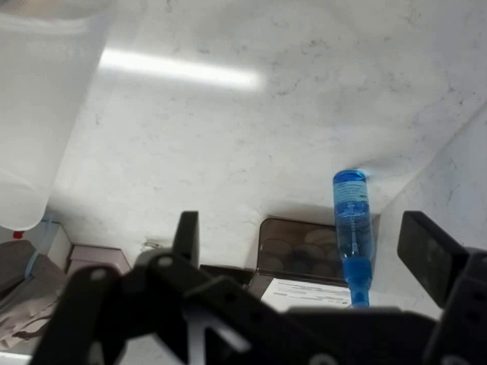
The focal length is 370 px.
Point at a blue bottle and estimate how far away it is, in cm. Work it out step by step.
Location: (354, 236)
Endpoints: (337, 240), (372, 236)
Size in the image = sqrt((372 - 337)^2 + (240 - 236)^2) = 35 px
Actual size: about 3.1 cm
Distance = focal length * actual size / size in the image = 370 * 3.1 / 35 = 32.8 cm
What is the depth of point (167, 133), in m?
0.333
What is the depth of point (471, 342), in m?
0.074
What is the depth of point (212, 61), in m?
0.265
